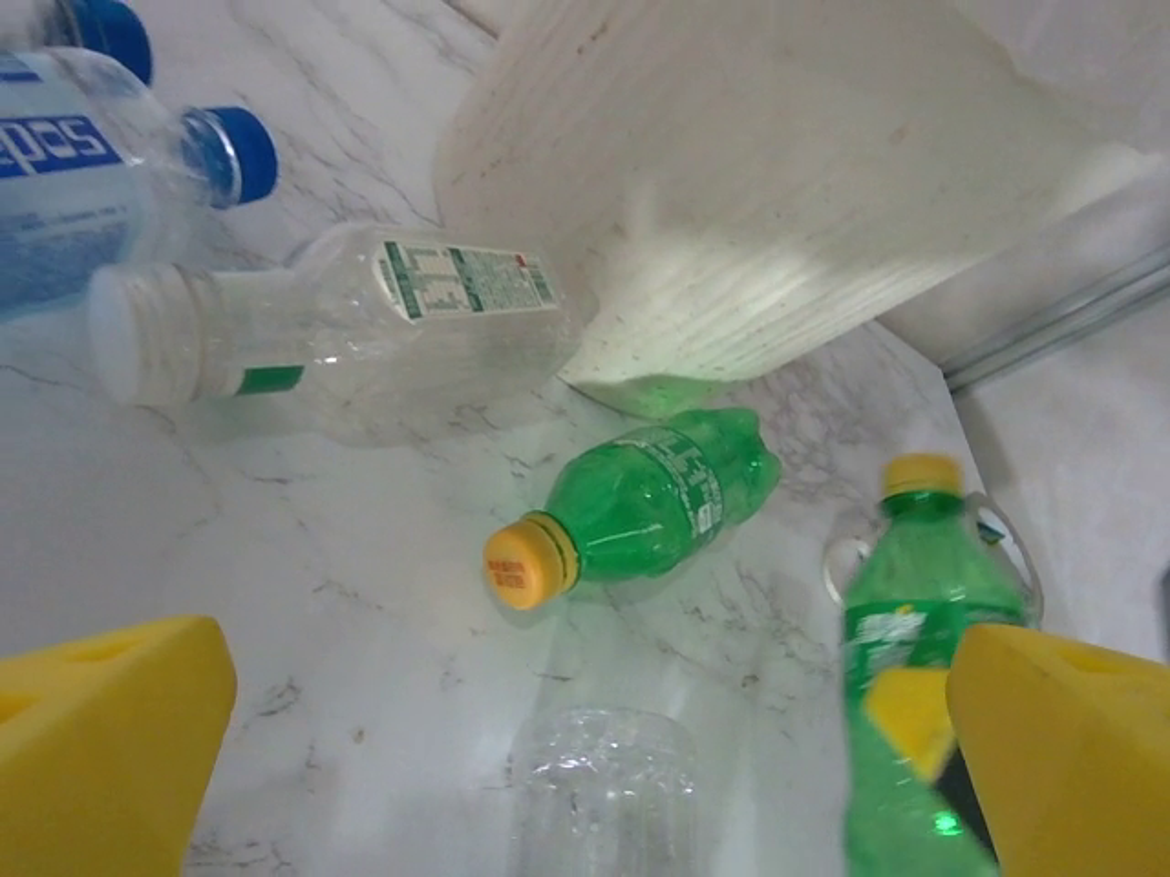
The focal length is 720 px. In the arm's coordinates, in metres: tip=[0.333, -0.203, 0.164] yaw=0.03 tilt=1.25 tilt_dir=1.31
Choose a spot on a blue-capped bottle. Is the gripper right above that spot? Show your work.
Blue-capped bottle: at (112, 178)
Going straight down, the gripper lands at: (221, 797)
Error right in the picture ≈ -0.087 m
Error up in the picture ≈ 0.133 m
Picture right, in the arm's axes = (cos(yaw), sin(yaw)) = (cos(0.03), sin(0.03)) = (1.000, 0.030)
Picture up, in the arm's axes = (-sin(yaw), cos(yaw)) = (-0.030, 1.000)
Move = error right × picture right + error up × picture up = -0.087 × (1.000, 0.030) + 0.133 × (-0.030, 1.000) = (-0.091, 0.130) m
New position = tip + move = (0.333, -0.203) + (-0.091, 0.130) = (0.242, -0.073) m
Distance to move = √((-0.091)² + 0.130²) = 0.159 m
Lined up (within 0.02 m)? 0.159 ≥ 0.02, so no
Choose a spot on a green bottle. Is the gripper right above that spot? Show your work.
Green bottle: at (655, 492)
Going straight down, the gripper lands at: (221, 797)
Error right in the picture ≈ 0.109 m
Error up in the picture ≈ 0.113 m
Picture right, in the arm's axes = (cos(yaw), sin(yaw)) = (cos(0.03), sin(0.03)) = (1.000, 0.030)
Picture up, in the arm's axes = (-sin(yaw), cos(yaw)) = (-0.030, 1.000)
Move = error right × picture right + error up × picture up = 0.109 × (1.000, 0.030) + 0.113 × (-0.030, 1.000) = (0.106, 0.116) m
New position = tip + move = (0.333, -0.203) + (0.106, 0.116) = (0.439, -0.087) m
Distance to move = √(0.106² + 0.116²) = 0.157 m
Lined up (within 0.02 m)? 0.157 ≥ 0.02, so no
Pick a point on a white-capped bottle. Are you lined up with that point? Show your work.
White-capped bottle: at (388, 324)
Going straight down, the gripper lands at: (221, 797)
Error right in the picture ≈ -0.004 m
Error up in the picture ≈ 0.133 m
Picture right, in the arm's axes = (cos(yaw), sin(yaw)) = (cos(0.03), sin(0.03)) = (1.000, 0.030)
Picture up, in the arm's axes = (-sin(yaw), cos(yaw)) = (-0.030, 1.000)
Move = error right × picture right + error up × picture up = -0.004 × (1.000, 0.030) + 0.133 × (-0.030, 1.000) = (-0.008, 0.133) m
New position = tip + move = (0.333, -0.203) + (-0.008, 0.133) = (0.325, -0.070) m
Distance to move = √((-0.008)² + 0.133²) = 0.133 m
Lined up (within 0.02 m)? 0.133 ≥ 0.02, so no
